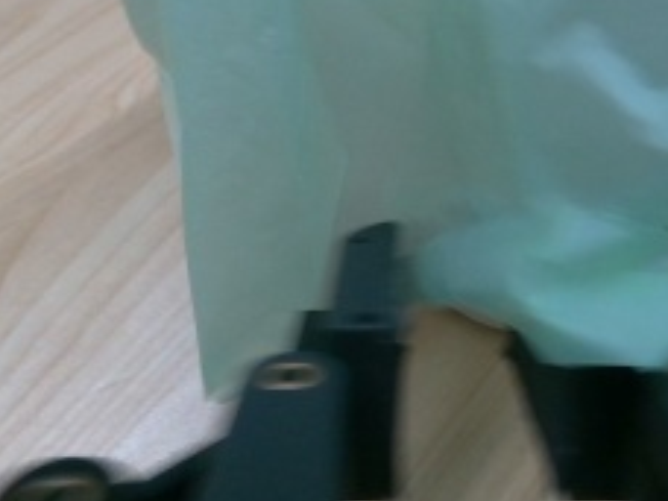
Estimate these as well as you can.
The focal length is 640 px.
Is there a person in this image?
no
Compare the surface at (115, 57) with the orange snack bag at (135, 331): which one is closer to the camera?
I can't tell, because I don't see any orange snack bag.
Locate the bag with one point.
(549, 282)
